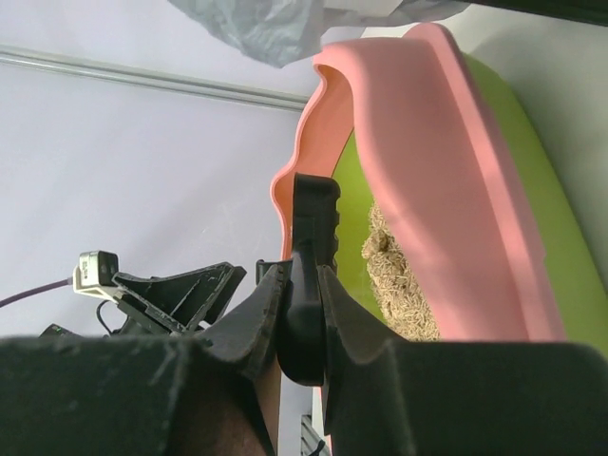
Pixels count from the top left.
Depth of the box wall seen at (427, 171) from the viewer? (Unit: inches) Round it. 8 in
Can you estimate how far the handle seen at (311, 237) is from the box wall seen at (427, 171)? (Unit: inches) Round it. 3 in
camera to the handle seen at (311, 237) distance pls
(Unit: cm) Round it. 20 cm
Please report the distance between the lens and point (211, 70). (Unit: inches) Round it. 32 in
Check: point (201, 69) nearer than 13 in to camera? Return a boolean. False
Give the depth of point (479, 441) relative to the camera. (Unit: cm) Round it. 3 cm
